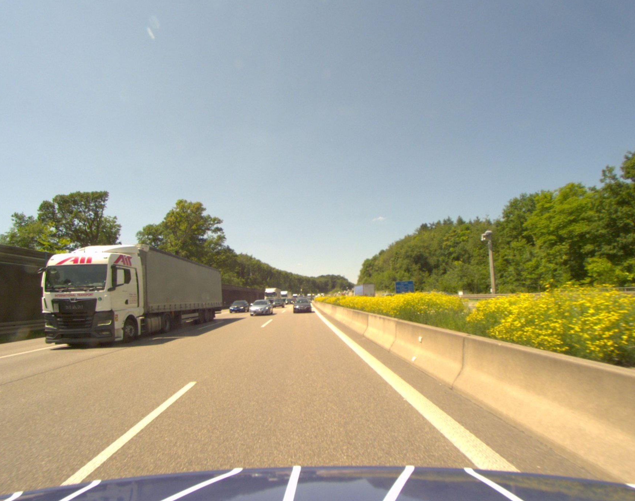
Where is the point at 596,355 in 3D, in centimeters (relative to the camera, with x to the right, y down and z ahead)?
(287, 111, 352)

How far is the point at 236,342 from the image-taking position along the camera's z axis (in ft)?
40.2

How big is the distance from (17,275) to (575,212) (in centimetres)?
5648

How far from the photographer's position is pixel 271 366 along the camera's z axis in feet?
25.4

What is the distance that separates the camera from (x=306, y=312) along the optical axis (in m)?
32.9

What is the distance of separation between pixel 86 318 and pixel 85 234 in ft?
223

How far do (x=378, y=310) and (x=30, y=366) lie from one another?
1062cm

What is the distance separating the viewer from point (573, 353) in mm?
3582

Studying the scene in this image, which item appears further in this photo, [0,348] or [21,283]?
[21,283]

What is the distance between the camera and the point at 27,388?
6.10 m

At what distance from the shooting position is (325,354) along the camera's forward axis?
359 inches

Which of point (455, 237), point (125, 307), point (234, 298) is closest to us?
point (125, 307)

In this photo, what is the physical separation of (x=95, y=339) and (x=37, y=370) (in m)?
2.97

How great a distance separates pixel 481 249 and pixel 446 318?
2611 inches

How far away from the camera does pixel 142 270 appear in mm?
13823

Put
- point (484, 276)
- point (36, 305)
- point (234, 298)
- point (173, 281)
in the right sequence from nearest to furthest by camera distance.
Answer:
point (173, 281), point (36, 305), point (484, 276), point (234, 298)

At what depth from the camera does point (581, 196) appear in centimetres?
5006

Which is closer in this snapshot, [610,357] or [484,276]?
[610,357]

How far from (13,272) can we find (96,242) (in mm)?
56519

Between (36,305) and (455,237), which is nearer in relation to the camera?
(36,305)

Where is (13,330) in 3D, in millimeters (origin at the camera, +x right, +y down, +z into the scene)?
(-14709, 3852, 14799)

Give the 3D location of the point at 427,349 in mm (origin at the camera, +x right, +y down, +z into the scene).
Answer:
(2075, 1929, 6320)

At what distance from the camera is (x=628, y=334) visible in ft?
11.9
